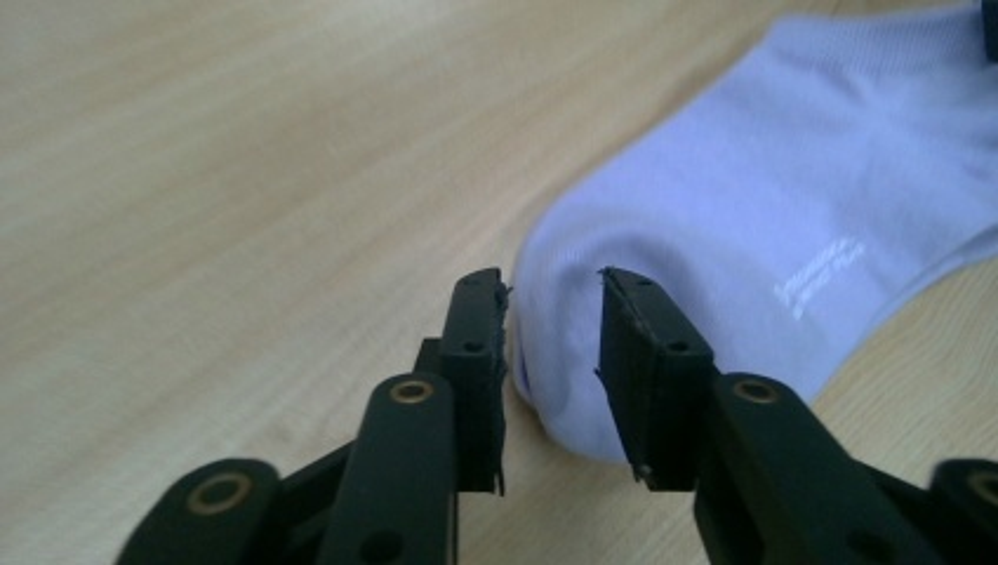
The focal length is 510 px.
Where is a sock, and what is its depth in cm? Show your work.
Position in the image: (799, 203)
Endpoints: (678, 113), (859, 342)
Apparent size = sqrt((859 - 678)**2 + (342 - 113)**2) = 292 px
True size ~ 8.3 cm
Distance = focal length * true size / apparent size = 510 * 8.3 / 292 = 14.5 cm
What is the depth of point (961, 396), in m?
0.142
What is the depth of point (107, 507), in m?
0.105
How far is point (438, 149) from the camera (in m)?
0.147
